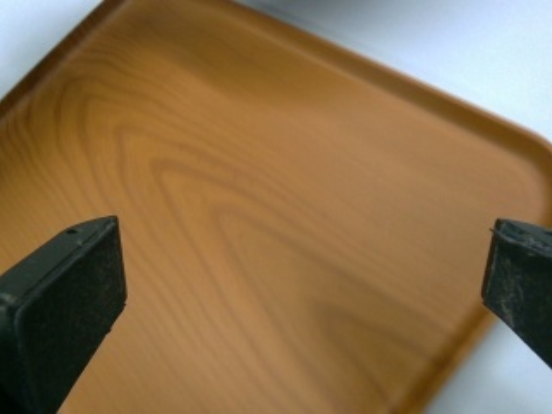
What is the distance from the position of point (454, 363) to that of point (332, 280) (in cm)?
6.0

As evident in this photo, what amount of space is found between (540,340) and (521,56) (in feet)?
0.593

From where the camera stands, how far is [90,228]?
8.4 cm

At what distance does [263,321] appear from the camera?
184mm

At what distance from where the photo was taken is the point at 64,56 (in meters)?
0.332

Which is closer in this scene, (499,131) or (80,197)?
(499,131)

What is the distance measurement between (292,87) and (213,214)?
0.314ft

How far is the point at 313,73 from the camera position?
0.779 feet

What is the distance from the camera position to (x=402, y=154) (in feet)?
0.643

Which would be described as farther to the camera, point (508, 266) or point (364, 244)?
point (364, 244)

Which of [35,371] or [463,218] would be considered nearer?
[35,371]

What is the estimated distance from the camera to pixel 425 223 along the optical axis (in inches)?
7.05

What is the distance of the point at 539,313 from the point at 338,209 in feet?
0.392

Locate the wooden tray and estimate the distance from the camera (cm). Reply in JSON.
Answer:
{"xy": [266, 214], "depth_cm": 20.6}

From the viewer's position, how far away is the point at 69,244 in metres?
0.077

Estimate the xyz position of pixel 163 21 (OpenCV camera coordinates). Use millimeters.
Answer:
(-96, -158, 316)

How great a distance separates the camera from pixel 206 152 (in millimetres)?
237

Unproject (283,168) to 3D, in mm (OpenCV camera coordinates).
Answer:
(4, -22, 215)
